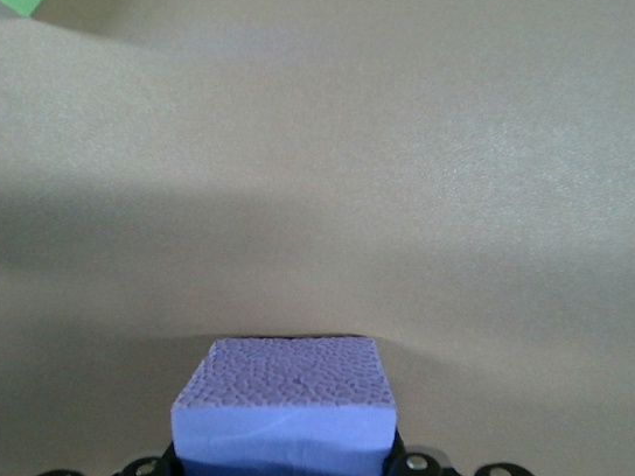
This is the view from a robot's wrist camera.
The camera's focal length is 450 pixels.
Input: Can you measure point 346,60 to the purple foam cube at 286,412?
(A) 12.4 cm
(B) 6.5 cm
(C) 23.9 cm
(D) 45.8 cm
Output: (A)
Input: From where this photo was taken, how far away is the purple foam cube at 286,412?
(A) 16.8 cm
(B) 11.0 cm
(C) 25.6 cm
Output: (B)
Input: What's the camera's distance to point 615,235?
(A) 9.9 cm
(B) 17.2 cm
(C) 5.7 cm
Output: (B)
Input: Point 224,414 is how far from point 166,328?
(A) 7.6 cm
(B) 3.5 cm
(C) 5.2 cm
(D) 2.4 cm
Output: (A)
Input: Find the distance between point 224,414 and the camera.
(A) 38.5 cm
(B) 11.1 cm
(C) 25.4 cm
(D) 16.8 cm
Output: (B)
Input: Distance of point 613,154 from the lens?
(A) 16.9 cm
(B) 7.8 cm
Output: (A)
